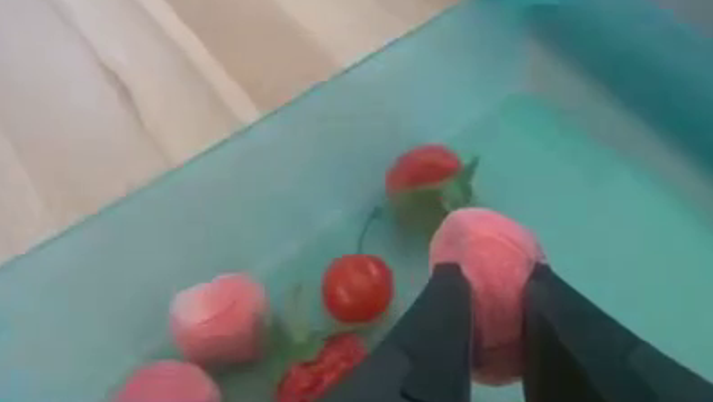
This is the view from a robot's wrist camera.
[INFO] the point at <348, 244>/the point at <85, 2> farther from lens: the point at <85, 2>
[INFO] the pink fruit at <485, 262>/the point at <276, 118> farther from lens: the point at <276, 118>
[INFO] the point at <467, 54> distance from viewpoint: 251 millimeters
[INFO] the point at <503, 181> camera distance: 259 millimeters
